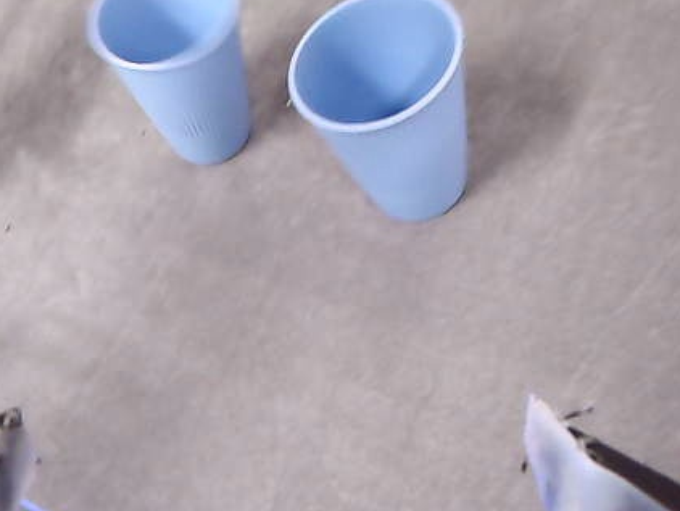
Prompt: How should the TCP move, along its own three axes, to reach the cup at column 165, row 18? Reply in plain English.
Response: About 0.073 m to the left, 0.067 m up and 0.357 m forward.

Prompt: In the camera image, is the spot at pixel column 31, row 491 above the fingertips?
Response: No.

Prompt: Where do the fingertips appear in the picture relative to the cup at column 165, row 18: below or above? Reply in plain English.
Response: In the picture, the fingertips are below the cup at column 165, row 18.

